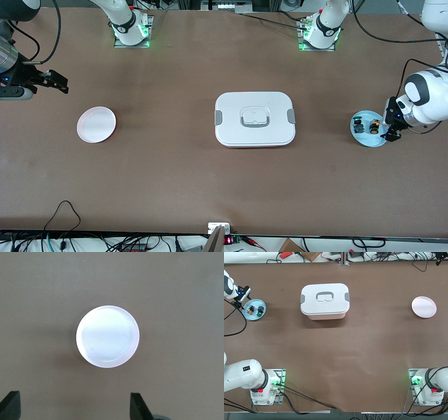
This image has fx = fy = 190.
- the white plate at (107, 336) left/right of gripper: right
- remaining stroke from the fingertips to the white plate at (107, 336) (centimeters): 40
